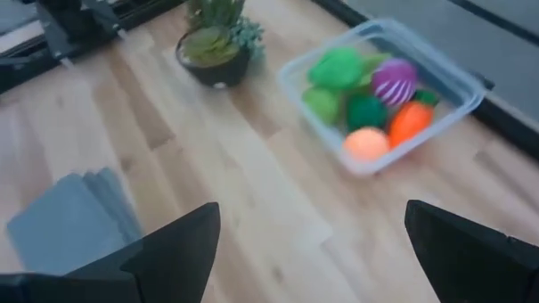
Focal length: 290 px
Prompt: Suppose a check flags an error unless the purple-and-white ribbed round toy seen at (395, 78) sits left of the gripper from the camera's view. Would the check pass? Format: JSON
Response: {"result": "no"}

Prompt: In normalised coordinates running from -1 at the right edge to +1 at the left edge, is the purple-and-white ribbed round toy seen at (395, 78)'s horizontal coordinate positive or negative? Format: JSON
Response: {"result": "negative"}

